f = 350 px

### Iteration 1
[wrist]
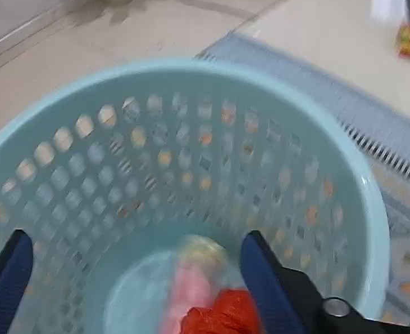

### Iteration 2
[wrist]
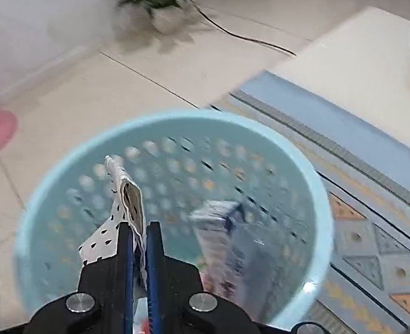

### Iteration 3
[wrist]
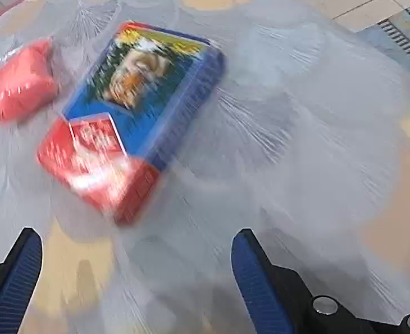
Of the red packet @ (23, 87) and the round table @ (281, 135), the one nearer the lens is the round table.
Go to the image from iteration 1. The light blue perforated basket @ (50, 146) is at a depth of two hundred forty-two millimetres.
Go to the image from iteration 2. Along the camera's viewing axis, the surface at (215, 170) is three hundred eighty-seven millimetres out.
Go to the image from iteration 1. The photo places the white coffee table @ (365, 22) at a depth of seven hundred forty-two millimetres.
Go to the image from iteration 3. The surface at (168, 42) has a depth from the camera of one hundred fifty-three millimetres.
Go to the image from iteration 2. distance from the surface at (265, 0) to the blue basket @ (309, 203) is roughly two thousand one hundred sixty-nine millimetres
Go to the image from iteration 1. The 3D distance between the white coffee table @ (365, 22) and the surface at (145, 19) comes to one thousand one hundred eighteen millimetres.
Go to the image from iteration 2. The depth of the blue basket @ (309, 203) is two hundred seventy millimetres.
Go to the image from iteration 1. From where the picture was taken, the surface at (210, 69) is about two hundred thirty-four millimetres away.
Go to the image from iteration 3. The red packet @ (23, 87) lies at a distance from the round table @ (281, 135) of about one hundred forty-six millimetres.
